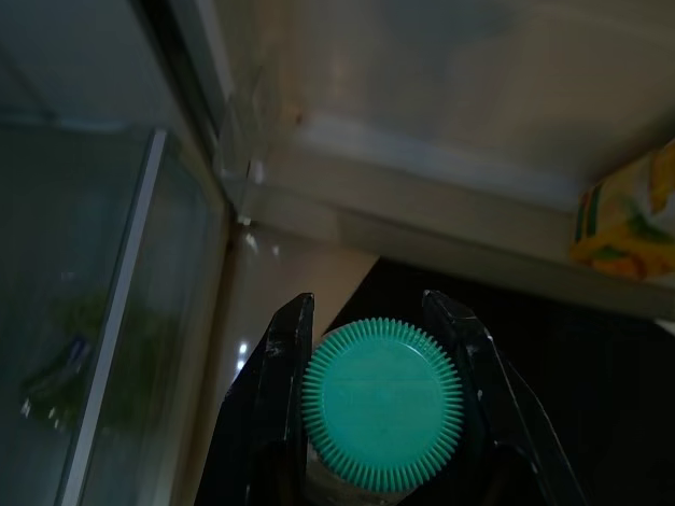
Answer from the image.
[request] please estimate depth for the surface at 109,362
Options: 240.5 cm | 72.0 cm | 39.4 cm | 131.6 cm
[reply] 39.4 cm
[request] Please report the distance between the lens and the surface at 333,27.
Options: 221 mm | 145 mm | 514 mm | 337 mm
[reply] 337 mm
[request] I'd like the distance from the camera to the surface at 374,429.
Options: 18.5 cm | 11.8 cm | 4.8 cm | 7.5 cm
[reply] 7.5 cm
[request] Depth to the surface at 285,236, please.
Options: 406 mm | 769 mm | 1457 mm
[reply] 769 mm
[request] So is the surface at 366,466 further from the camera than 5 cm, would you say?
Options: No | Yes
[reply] Yes
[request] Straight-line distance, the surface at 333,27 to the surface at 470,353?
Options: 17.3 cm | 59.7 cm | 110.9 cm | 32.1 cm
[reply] 32.1 cm
